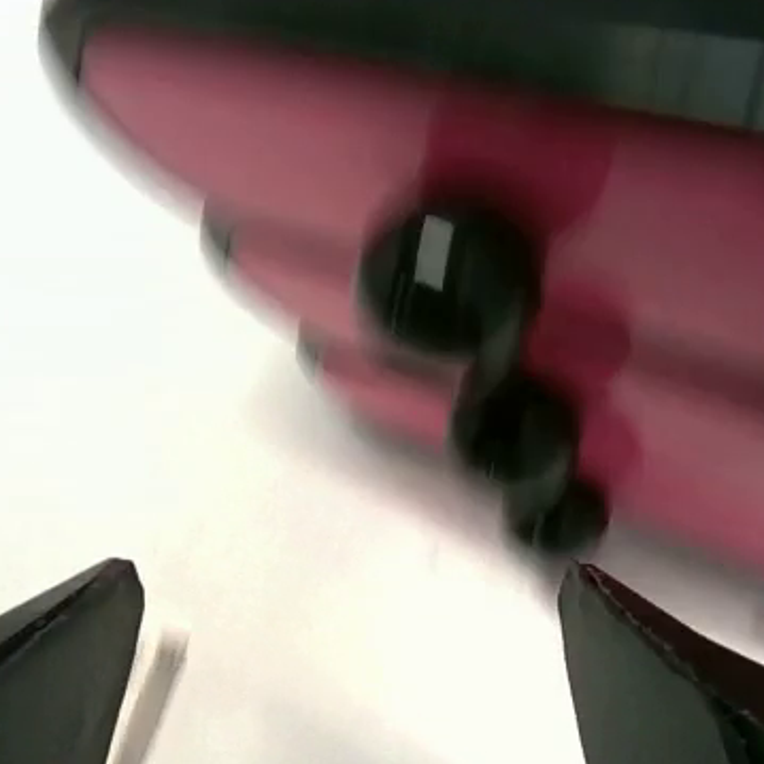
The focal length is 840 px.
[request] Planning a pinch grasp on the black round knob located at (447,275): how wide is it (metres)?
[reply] 0.028 metres
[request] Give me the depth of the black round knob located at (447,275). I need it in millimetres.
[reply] 127 millimetres
